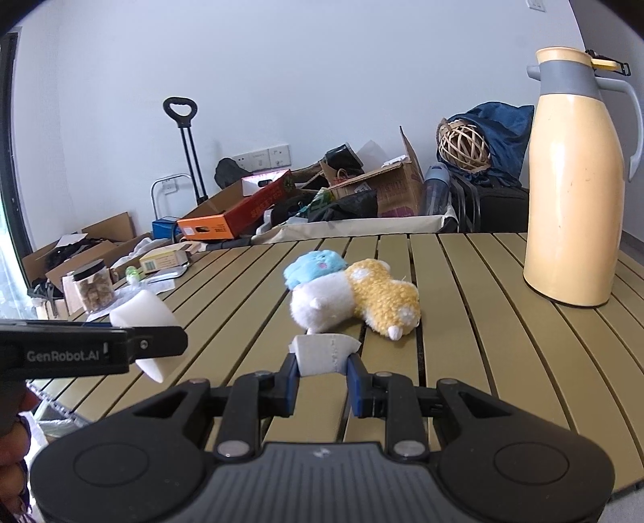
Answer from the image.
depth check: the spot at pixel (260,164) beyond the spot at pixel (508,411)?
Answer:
Yes
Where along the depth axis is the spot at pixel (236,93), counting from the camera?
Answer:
I'd estimate 103.7 cm.
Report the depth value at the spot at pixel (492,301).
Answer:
The camera is 32.2 cm from the spot at pixel (492,301).
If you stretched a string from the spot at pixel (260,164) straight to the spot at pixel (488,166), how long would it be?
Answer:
The distance is about 89.2 cm.
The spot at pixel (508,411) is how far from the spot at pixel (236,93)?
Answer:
Roughly 137.0 cm.
